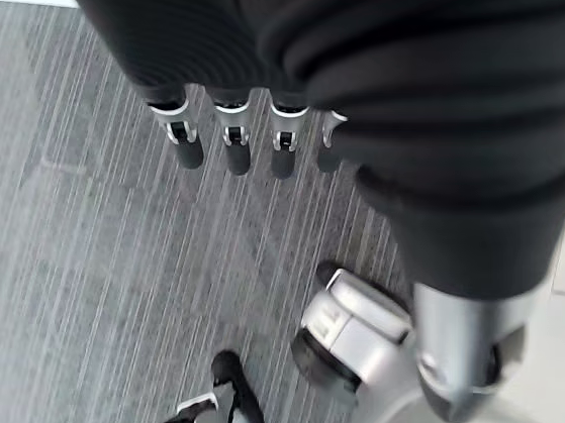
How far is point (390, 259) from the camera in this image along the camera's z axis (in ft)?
1.960

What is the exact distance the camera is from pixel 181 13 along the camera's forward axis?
2.71 inches

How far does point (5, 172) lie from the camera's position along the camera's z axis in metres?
0.793

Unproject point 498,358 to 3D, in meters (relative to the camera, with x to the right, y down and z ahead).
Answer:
(0.066, 0.045, 0.093)

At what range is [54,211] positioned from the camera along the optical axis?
0.759 m

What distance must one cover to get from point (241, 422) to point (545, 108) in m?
0.702

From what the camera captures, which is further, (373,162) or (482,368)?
(482,368)

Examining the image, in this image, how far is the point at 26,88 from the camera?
802 mm

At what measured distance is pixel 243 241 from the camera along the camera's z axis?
2.187 ft

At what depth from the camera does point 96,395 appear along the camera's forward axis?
2.290 feet

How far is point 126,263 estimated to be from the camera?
714 millimetres

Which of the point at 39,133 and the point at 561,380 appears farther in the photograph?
the point at 39,133

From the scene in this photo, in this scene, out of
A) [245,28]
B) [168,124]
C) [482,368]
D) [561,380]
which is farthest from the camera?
[561,380]

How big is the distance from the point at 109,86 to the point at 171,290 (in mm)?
495

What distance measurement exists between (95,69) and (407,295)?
2.811 ft

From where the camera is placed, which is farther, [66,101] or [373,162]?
[66,101]

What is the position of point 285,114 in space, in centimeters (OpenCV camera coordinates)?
(0.1, -4.3, 14.0)

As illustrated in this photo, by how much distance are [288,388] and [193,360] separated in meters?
0.207

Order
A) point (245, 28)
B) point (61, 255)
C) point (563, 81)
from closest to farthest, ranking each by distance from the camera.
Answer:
1. point (563, 81)
2. point (245, 28)
3. point (61, 255)

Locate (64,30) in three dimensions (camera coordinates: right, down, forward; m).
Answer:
(-0.527, -0.437, 0.796)

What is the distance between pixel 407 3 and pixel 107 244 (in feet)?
2.629

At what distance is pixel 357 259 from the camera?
0.610 metres

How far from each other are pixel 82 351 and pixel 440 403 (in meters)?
0.823
